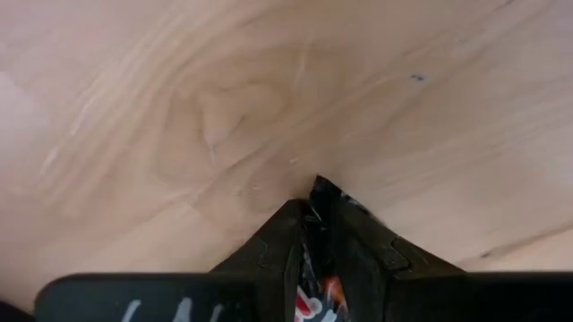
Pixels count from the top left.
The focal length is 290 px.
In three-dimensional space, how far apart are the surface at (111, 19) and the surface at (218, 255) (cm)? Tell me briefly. Close to 9.4 centimetres.
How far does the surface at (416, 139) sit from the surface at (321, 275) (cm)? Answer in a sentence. My estimate is 5.9 centimetres.
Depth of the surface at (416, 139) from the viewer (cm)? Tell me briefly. 9.3 centimetres, roughly.
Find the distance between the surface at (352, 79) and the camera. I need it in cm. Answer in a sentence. It's about 8.4 centimetres away.
